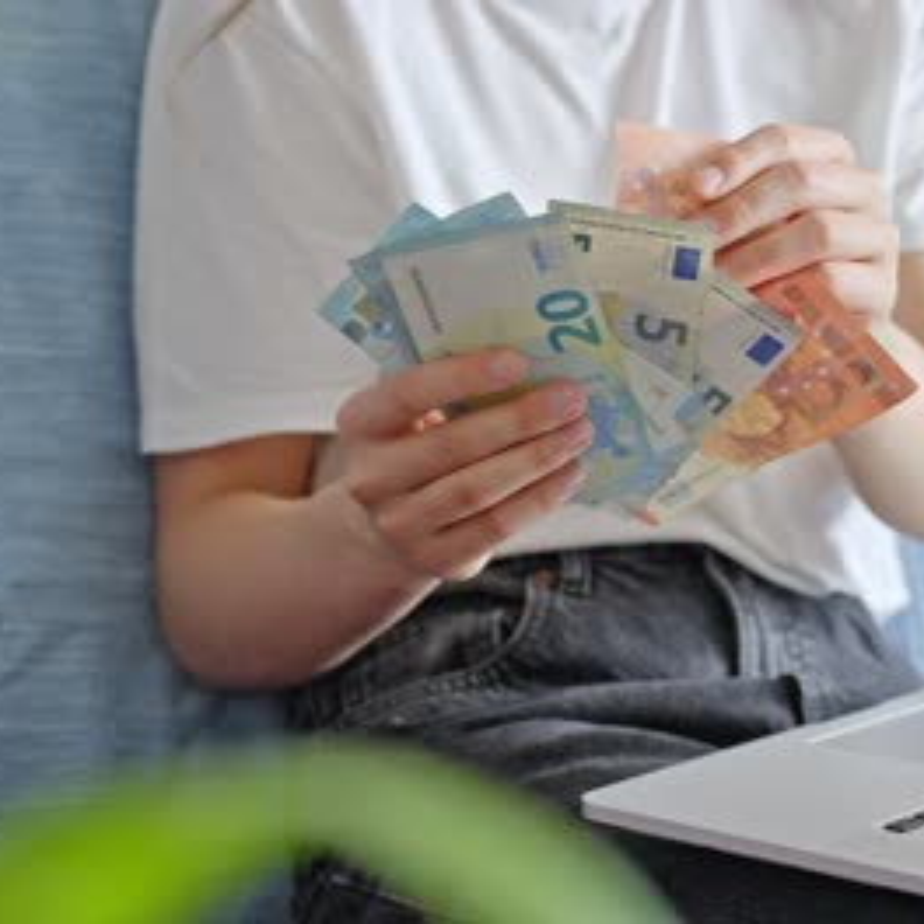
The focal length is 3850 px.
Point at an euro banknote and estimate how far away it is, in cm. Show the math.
Pixel: (526, 320)
Edge pixels: (432, 236), (649, 453)
Size in pixels = √((649 − 432)² + (453 − 236)²) = 307 px
Real size ≈ 10.4 cm
Depth = focal length × real size / size in pixels = 3850 × 10.4 / 307 = 130.4 cm
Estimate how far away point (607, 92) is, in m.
1.527
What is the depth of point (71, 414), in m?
1.474
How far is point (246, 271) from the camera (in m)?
1.481
